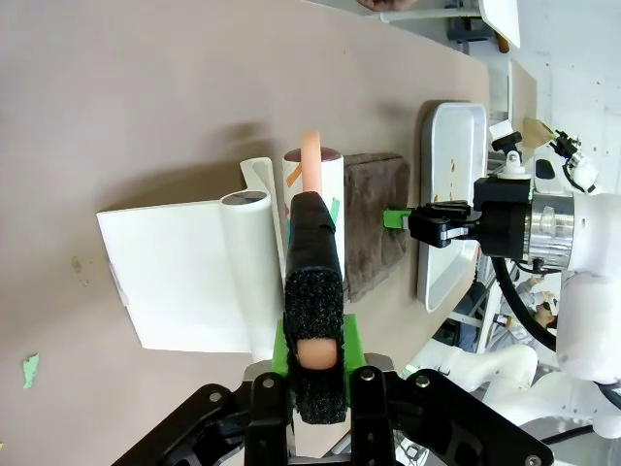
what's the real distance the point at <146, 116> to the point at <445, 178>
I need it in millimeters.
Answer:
522 millimeters
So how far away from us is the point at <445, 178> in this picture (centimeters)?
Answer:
58.7 centimeters
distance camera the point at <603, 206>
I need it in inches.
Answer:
10.3 inches
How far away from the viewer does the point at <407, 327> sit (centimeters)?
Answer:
59.9 centimeters
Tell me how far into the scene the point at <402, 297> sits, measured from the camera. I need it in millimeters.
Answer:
548 millimeters
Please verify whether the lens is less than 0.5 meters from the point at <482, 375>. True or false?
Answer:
false
